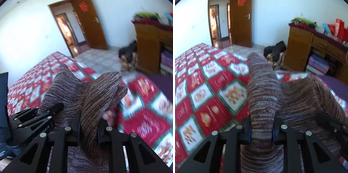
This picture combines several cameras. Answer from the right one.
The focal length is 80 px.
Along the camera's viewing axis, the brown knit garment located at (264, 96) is 8.5 centimeters out.
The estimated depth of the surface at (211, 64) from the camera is 35.5 centimeters.
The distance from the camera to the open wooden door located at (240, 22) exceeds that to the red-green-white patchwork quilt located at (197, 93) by 150.2 centimeters.
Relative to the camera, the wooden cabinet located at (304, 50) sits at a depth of 88.9 centimeters.
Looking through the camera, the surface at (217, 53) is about 45.2 centimeters away.
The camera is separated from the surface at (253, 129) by 6.7 centimeters.
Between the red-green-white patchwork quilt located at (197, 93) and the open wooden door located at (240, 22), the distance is 239.4 centimeters.
